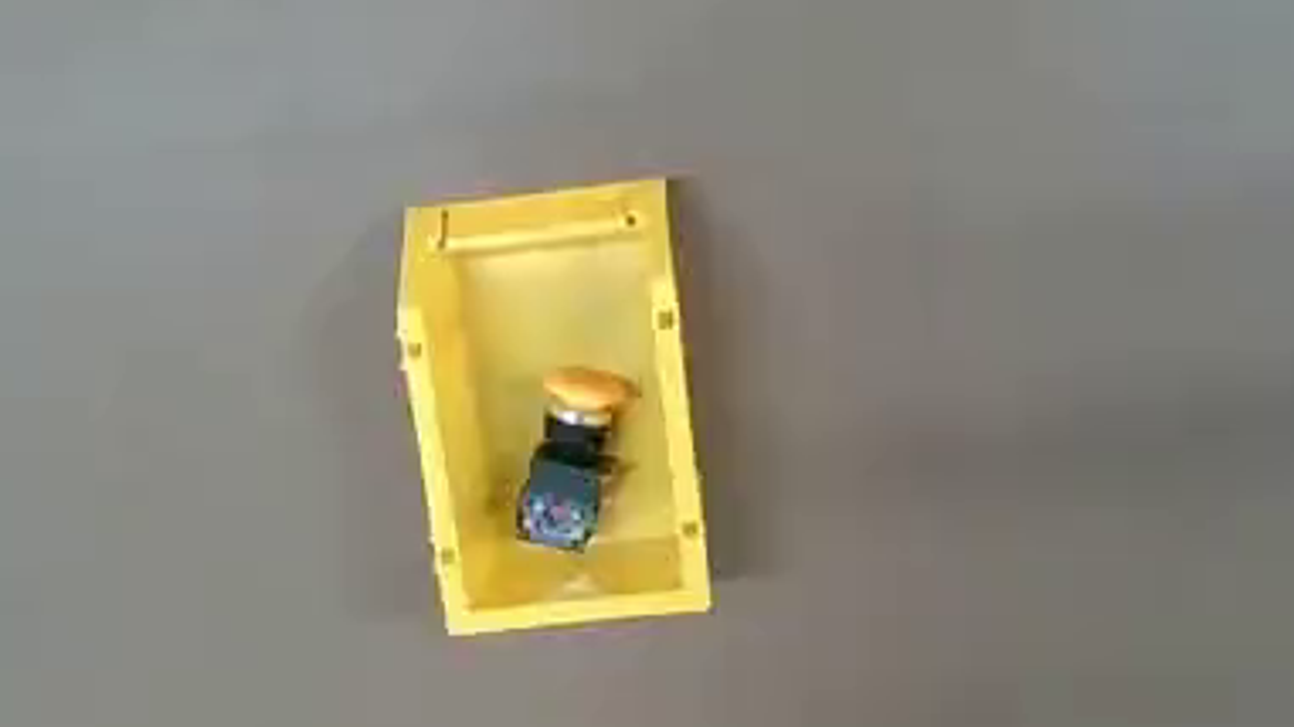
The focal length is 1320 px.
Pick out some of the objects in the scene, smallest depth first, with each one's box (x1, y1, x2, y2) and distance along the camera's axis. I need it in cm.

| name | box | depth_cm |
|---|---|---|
| small toy figure | [516, 367, 639, 554] | 58.5 |
| yellow plastic box | [397, 180, 710, 635] | 59.7 |

